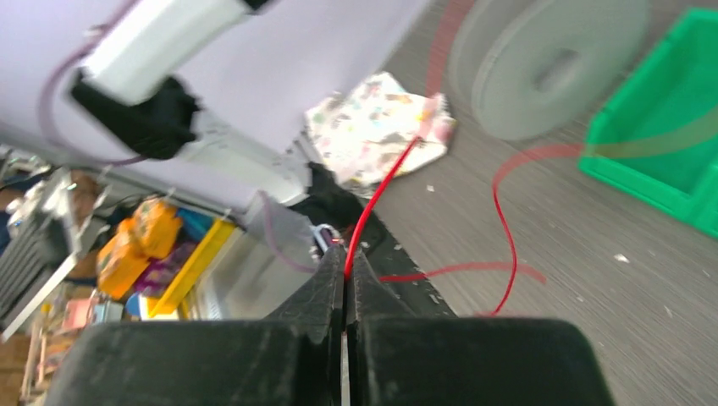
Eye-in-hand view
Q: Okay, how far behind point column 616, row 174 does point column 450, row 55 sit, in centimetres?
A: About 26.9 cm
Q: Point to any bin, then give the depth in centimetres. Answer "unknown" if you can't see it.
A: column 669, row 152, 40.4 cm
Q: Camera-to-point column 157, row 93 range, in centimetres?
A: About 40.6 cm
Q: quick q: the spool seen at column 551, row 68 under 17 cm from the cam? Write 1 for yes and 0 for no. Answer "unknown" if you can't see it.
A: 0
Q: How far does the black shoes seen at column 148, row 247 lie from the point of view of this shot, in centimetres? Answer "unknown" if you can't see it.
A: unknown
